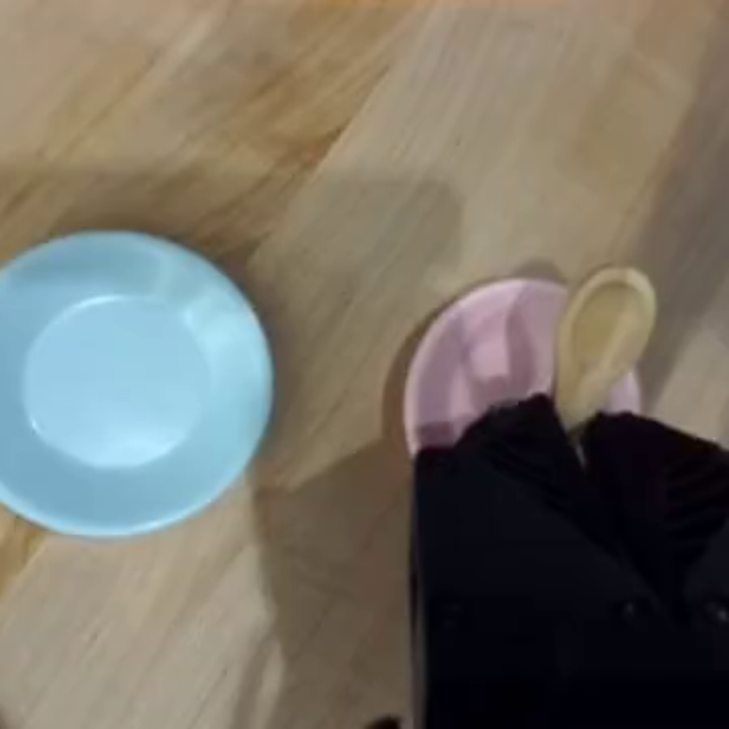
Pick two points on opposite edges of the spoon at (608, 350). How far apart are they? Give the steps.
Physical size ≈ 2.3 cm
Edge pixels: (559, 326), (635, 364)
Apparent size = √((635 - 559)² + (364 - 326)²) = 85 px
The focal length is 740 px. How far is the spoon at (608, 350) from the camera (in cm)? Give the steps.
Depth = focal length · physical size / apparent size = 740 · 2.3 / 85 = 20.0 cm
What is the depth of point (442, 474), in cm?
16.1
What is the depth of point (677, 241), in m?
0.256
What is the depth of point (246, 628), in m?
0.208
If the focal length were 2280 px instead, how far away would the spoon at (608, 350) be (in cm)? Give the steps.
Depth = focal length · physical size / apparent size = 2280 · 2.3 / 85 = 61.7 cm
